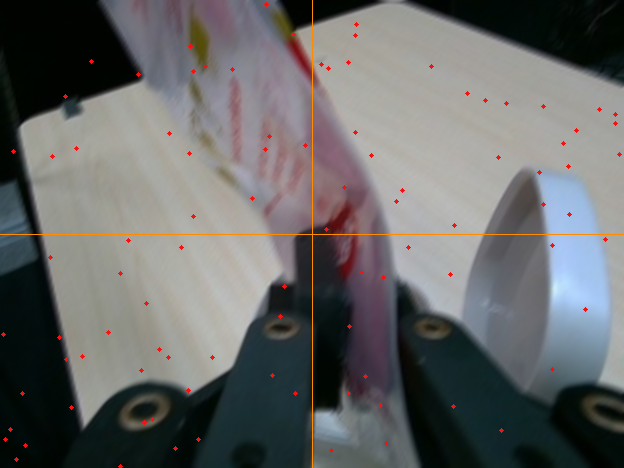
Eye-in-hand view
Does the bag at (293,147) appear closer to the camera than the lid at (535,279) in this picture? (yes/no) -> Yes.
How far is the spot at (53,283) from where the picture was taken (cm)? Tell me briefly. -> Maybe 32.8 centimetres.
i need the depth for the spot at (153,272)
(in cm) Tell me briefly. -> Roughly 33.0 centimetres.
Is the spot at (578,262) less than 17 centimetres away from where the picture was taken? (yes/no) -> Yes.
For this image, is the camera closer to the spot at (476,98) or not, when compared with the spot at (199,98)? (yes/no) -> No.
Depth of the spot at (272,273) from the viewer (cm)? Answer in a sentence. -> The camera is 32.3 centimetres from the spot at (272,273).
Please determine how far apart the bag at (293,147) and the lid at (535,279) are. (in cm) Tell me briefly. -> Just about 9.2 centimetres.
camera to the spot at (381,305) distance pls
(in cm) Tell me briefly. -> 7.6 centimetres, roughly.
